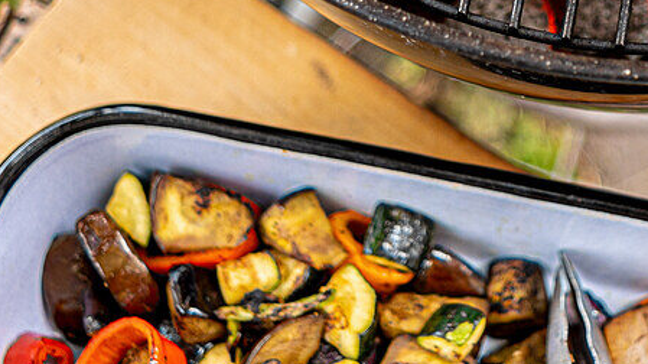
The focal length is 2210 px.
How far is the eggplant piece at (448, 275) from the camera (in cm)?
95.2
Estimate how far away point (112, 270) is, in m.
0.942
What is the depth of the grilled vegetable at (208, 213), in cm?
94.2
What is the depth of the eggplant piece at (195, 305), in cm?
94.3
